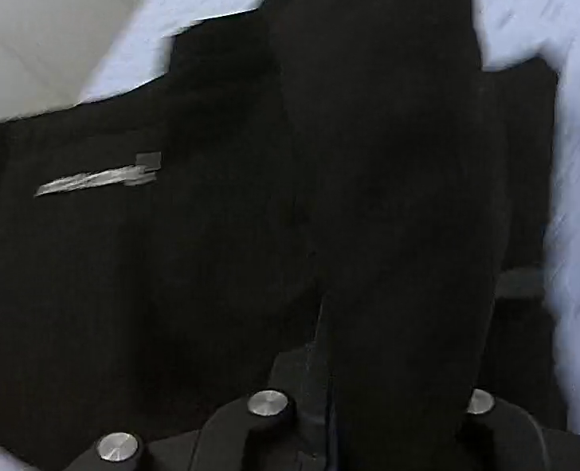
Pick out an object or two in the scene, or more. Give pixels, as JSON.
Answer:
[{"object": "black garment", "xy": [368, 66]}]

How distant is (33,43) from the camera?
4.034 ft

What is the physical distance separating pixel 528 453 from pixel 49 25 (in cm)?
156.7

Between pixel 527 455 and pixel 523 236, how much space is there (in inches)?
6.29

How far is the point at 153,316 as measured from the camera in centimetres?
24.2

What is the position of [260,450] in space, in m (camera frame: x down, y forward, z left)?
(0.038, 0.082, 0.006)

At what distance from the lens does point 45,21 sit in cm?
124.8

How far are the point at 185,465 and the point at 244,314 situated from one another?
14.9 cm

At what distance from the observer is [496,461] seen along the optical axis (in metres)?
0.068

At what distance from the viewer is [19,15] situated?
1.172 m

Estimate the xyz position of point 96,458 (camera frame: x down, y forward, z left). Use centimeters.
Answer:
(3.8, 7.4, 3.4)

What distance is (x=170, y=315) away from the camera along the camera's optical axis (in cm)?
24.0

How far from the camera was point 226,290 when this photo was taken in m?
0.236

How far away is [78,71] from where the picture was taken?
1.376m
